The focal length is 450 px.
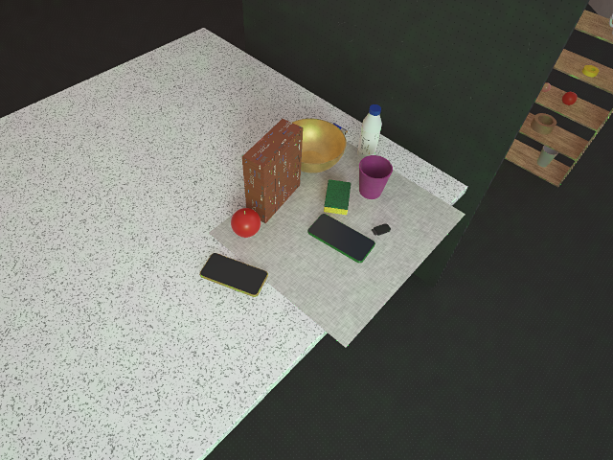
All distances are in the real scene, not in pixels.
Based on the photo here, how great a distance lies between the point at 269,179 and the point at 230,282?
244 mm

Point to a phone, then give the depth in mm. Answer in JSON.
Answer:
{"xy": [234, 274], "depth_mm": 1010}

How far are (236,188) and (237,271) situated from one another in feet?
0.86

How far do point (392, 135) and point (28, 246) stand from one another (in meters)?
1.15

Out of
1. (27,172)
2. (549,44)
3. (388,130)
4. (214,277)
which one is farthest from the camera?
(388,130)

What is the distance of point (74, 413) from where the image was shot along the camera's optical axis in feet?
2.71

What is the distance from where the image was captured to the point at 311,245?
107.9 centimetres

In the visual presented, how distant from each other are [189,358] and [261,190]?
39.0 cm

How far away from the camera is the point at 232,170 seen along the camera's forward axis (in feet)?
4.01

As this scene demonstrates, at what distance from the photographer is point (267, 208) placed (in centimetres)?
107.9

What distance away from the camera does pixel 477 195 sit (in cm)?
148.4

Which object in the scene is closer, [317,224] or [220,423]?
[220,423]

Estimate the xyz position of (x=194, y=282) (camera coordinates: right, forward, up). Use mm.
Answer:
(-248, 1005, -116)

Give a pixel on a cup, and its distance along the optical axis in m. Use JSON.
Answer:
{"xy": [375, 171], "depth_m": 1.180}

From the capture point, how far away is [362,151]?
125.4 cm

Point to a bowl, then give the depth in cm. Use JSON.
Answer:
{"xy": [320, 145], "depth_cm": 127.5}

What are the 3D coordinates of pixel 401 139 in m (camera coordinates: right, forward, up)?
(0.331, 1.573, 0.315)

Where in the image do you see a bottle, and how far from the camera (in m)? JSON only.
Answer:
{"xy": [370, 132], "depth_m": 1.194}

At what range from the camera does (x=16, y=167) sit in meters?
1.19

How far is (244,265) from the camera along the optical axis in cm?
102.5

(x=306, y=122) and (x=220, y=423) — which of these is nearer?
(x=220, y=423)
